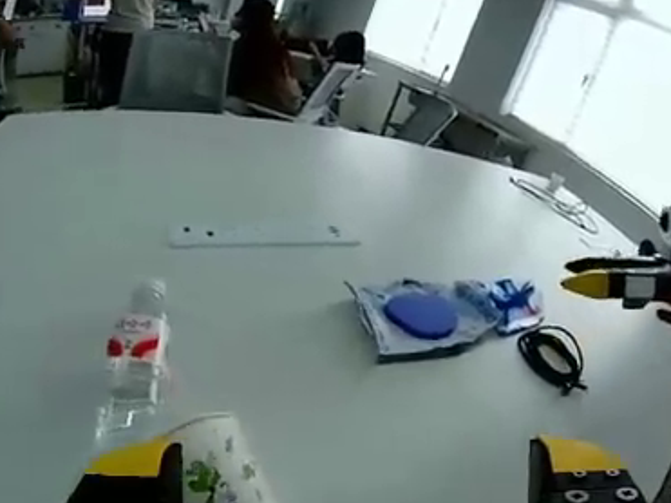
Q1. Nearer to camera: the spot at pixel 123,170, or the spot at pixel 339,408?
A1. Going with the spot at pixel 339,408.

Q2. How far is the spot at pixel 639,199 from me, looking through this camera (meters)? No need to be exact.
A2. 1.8 m.

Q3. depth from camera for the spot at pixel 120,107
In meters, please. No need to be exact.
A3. The camera is 1.3 m from the spot at pixel 120,107.

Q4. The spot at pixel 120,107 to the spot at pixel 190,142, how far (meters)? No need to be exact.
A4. Approximately 0.9 m.

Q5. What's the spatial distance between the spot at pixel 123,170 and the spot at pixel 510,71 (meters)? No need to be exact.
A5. That's roughly 2.9 m.

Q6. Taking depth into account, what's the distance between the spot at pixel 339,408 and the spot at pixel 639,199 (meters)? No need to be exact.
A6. I get 2.4 m.

